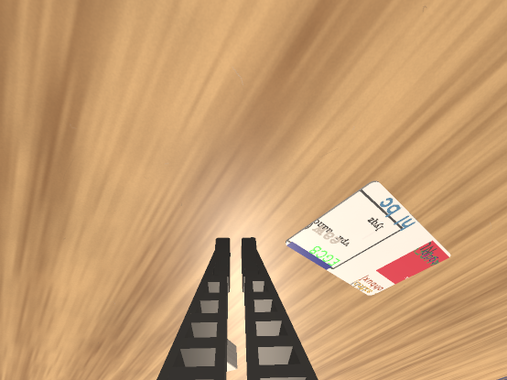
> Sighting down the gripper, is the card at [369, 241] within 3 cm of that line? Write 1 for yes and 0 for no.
0
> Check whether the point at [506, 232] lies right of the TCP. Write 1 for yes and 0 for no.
1
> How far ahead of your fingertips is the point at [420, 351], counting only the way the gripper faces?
0.9 cm from the fingertips.
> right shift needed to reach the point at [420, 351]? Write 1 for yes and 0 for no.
1
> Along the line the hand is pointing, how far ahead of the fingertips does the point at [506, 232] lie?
That'd be 0.5 cm.
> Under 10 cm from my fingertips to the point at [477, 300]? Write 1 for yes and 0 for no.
0
